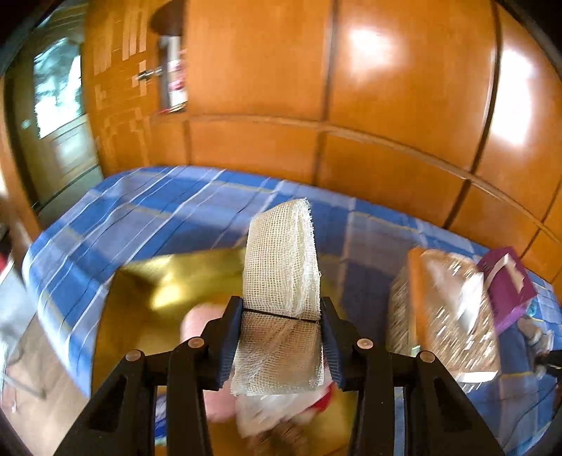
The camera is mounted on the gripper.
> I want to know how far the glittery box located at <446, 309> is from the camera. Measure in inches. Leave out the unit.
6.1
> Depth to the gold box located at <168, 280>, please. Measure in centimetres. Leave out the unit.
28.5
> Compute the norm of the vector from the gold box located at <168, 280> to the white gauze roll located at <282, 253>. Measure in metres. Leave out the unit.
0.242
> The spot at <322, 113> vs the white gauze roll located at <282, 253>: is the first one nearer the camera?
no
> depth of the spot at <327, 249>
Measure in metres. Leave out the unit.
0.353
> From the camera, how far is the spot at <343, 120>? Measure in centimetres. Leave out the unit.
39.6
